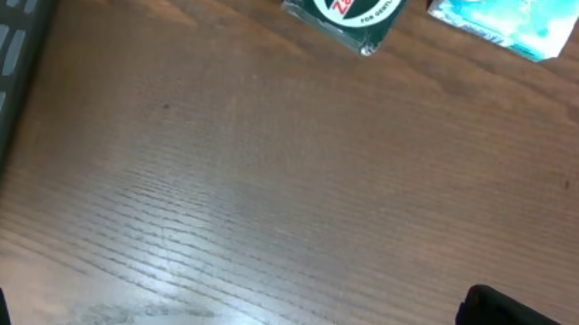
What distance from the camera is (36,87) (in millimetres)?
287

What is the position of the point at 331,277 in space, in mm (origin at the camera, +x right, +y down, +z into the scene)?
(27, 77, 318)

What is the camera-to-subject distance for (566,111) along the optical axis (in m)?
0.32

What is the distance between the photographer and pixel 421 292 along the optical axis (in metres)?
0.32

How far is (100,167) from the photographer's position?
0.30 m

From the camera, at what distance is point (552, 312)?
1.087ft

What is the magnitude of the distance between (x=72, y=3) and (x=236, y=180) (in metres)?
0.16

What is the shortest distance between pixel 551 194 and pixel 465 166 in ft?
0.19

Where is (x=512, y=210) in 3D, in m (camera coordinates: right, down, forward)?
(0.143, 0.031, 0.321)

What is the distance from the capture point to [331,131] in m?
0.31

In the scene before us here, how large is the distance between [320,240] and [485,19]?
0.544 ft

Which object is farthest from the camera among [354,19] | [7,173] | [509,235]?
[509,235]

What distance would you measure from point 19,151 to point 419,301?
28.7 centimetres

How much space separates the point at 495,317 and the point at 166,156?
24.4 cm

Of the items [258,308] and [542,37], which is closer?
[542,37]

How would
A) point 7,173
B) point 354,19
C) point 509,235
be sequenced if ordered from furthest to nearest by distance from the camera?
point 509,235 > point 7,173 > point 354,19

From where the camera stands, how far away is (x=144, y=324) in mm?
312

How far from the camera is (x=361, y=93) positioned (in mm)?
304

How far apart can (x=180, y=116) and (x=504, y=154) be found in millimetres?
210

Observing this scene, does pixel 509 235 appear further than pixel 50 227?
Yes

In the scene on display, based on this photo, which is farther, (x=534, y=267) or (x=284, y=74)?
(x=534, y=267)

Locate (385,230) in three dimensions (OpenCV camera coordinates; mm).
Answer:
(62, 44, 316)

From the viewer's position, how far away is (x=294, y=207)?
1.017ft
